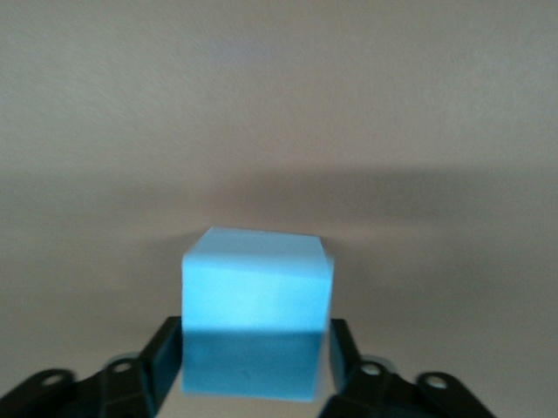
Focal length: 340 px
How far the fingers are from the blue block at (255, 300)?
37 mm
